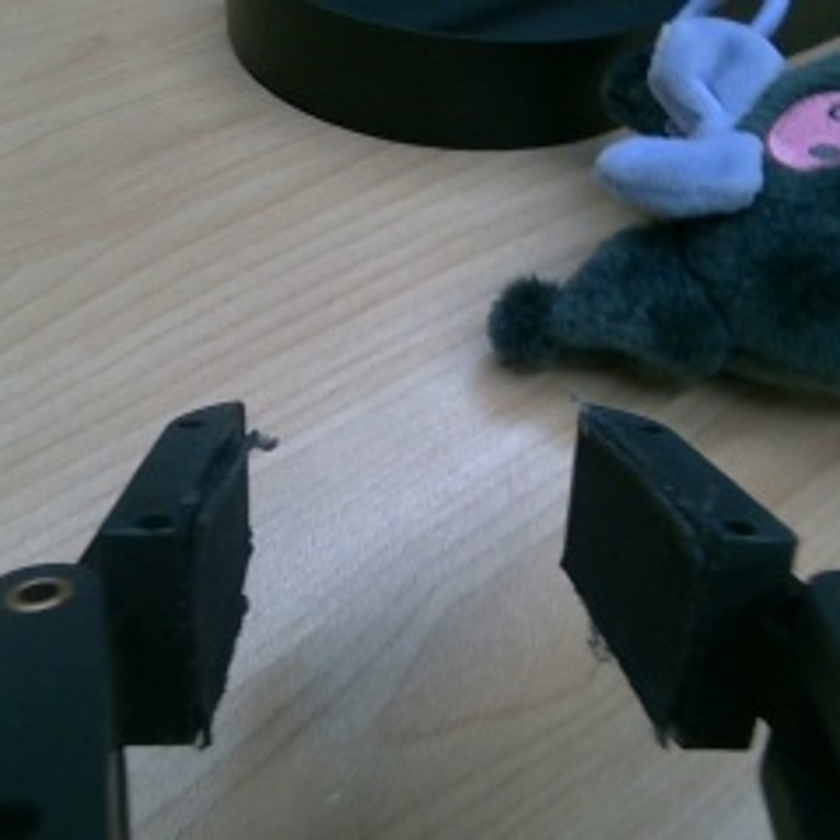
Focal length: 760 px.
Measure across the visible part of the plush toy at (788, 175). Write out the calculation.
Actual size ≈ 6.1 cm
Endpoints: (746, 375), (813, 64)
Apparent size = √((813 − 746)² + (375 − 64)²) = 318 px
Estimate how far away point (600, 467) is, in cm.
9.1
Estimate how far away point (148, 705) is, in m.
0.074
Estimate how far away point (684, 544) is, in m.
0.073
